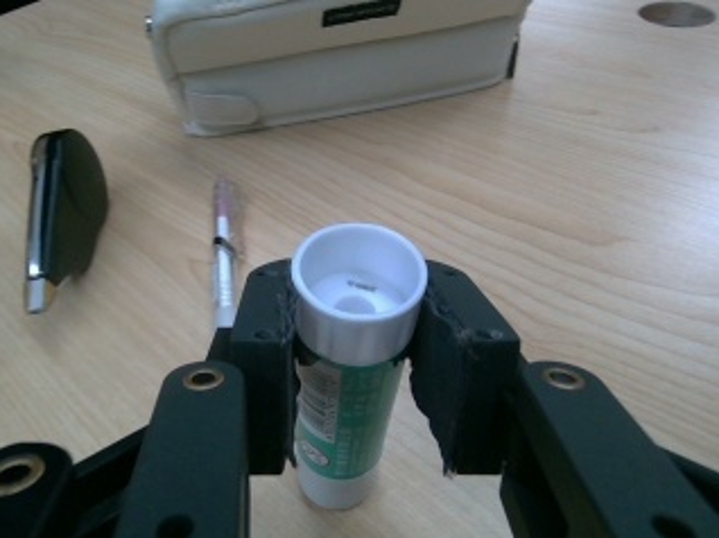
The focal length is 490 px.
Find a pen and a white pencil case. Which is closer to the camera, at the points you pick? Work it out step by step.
Pen: at (224, 254), depth ≈ 22.5 cm
White pencil case: at (270, 62), depth ≈ 26.7 cm
Compare the depths: 22.5 < 26.7
Closer to the camera: pen
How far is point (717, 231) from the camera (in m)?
0.215
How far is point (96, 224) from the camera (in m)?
0.249
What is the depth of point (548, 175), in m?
0.251
